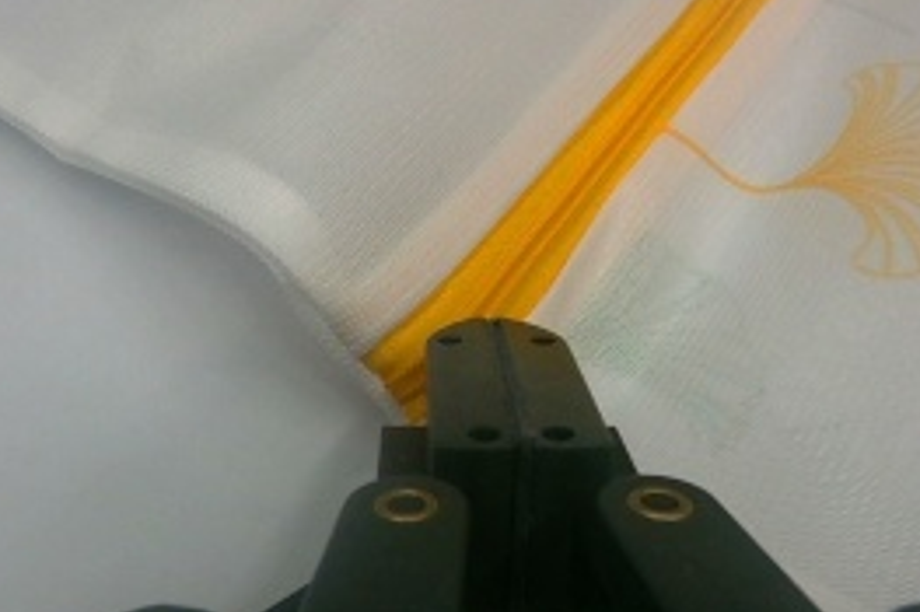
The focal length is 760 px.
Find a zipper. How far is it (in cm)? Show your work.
Position in the image: (575, 201)
Opposite edges: (546, 163), (600, 213)
Size in pixels = √((600 − 546)² + (213 − 163)²) = 74 px
Physical size ≈ 1.3 cm
Distance = focal length × physical size / size in pixels = 760 × 1.3 / 74 = 13.4 cm
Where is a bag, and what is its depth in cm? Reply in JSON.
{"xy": [834, 340], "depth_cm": 12.5}
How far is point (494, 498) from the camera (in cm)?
7.2
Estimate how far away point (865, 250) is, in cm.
13.3
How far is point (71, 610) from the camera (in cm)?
9.9
